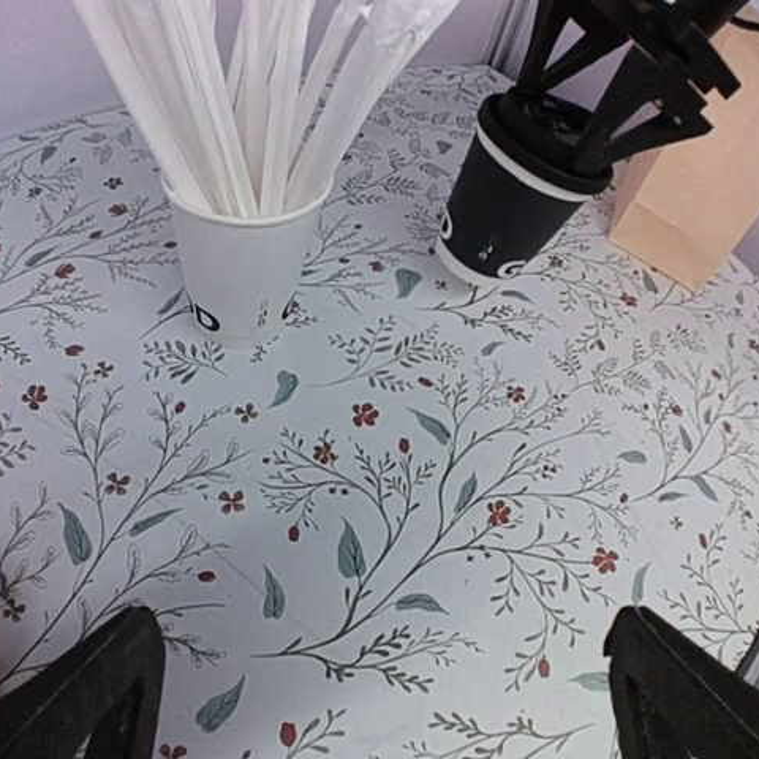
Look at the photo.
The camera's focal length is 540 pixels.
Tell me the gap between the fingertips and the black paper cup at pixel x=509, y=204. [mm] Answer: 257 mm
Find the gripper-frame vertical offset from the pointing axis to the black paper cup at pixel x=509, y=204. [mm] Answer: up 47 mm
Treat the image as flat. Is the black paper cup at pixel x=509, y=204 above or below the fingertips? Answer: above
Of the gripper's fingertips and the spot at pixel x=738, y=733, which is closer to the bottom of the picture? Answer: the spot at pixel x=738, y=733
